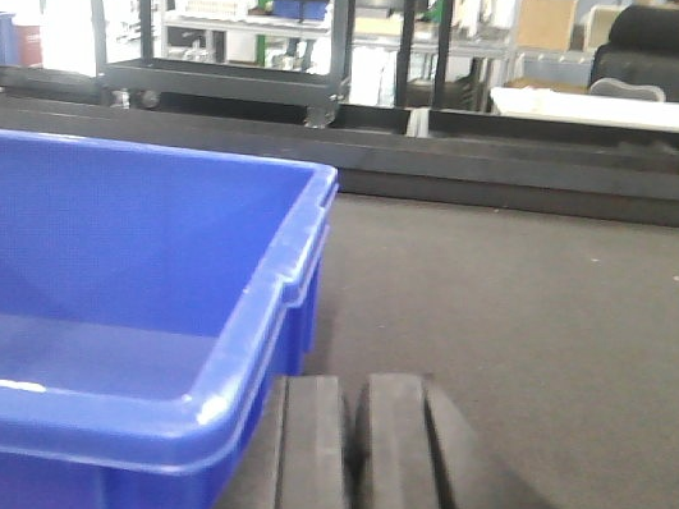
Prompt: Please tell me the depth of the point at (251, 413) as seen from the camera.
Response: around 0.265 m

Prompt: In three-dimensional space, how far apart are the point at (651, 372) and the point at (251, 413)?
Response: around 0.451 m

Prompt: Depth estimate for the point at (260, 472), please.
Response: around 0.089 m

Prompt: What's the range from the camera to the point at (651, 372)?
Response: around 0.580 m

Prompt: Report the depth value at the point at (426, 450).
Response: around 0.091 m

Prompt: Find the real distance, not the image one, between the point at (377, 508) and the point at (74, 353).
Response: around 0.510 m

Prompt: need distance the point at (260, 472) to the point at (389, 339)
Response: around 0.521 m

